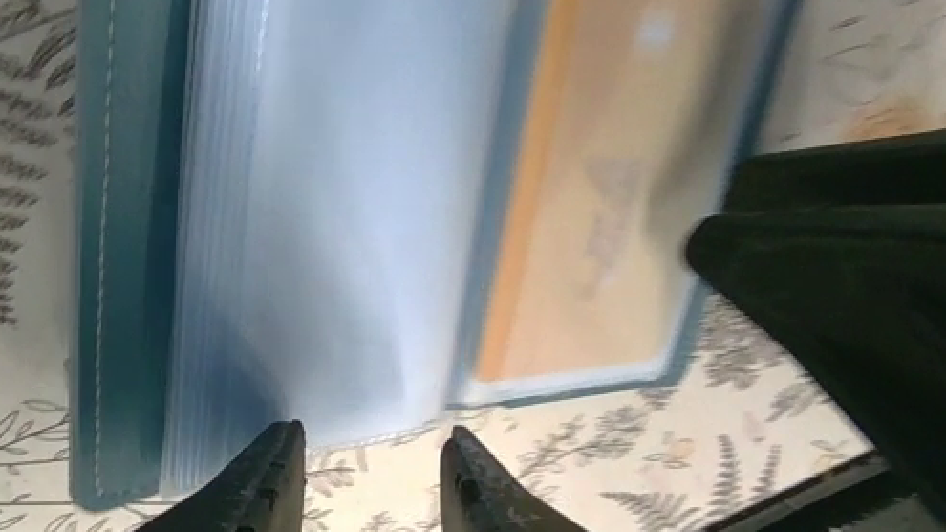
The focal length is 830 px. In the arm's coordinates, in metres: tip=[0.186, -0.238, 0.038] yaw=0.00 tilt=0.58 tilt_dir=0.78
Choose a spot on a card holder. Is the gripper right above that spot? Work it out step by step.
Card holder: at (480, 79)
Spot straight below the gripper: (337, 400)
Error right in the picture ≈ 0.032 m
Error up in the picture ≈ 0.058 m
Picture right, in the arm's axes = (cos(yaw), sin(yaw)) = (cos(0.00), sin(0.00)) = (1.000, 0.000)
Picture up, in the arm's axes = (-sin(yaw), cos(yaw)) = (0.000, 1.000)
Move = error right × picture right + error up × picture up = 0.032 × (1.000, 0.000) + 0.058 × (0.000, 1.000) = (0.032, 0.058) m
Target = tip + move = (0.186, -0.238) + (0.032, 0.058) = (0.218, -0.180) m
Length of the move = √(0.032² + 0.058²) = 0.066 m
Lined up (within 0.02 m)? 0.066 ≥ 0.02, so no
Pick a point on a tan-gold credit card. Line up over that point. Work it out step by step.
Tan-gold credit card: at (627, 115)
Spot straight below the gripper: (337, 400)
Error right in the picture ≈ 0.069 m
Error up in the picture ≈ 0.048 m
Picture right, in the arm's axes = (cos(yaw), sin(yaw)) = (cos(0.00), sin(0.00)) = (1.000, 0.000)
Picture up, in the arm's axes = (-sin(yaw), cos(yaw)) = (0.000, 1.000)
Move = error right × picture right + error up × picture up = 0.069 × (1.000, 0.000) + 0.048 × (0.000, 1.000) = (0.069, 0.048) m
Target = tip + move = (0.186, -0.238) + (0.069, 0.048) = (0.255, -0.190) m
Length of the move = √(0.069² + 0.048²) = 0.084 m
Already lined up (within 0.02 m)? 0.084 ≥ 0.02, so no
